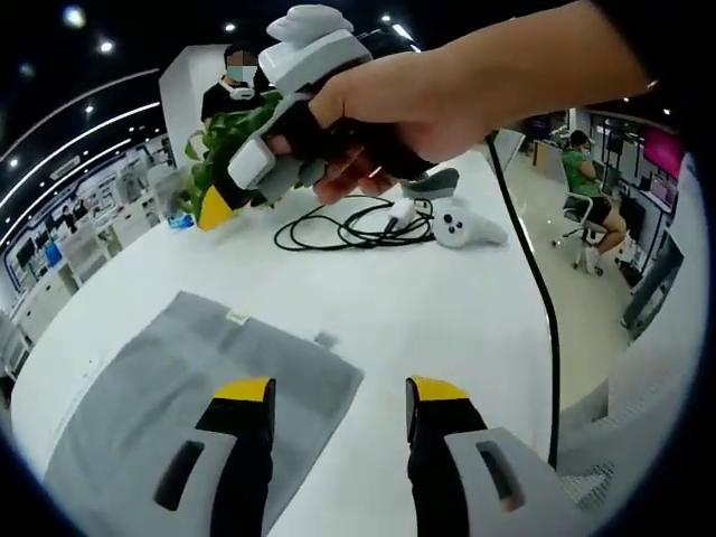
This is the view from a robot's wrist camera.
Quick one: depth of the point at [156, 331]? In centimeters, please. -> ~26.6 cm
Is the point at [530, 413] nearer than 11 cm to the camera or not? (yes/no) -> no
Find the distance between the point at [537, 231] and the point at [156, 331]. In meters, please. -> ~2.982 m
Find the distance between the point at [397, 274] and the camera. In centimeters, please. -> ~32.4 cm
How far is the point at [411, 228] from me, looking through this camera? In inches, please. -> ~15.9 in
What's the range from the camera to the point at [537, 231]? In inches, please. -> ~78.9 in
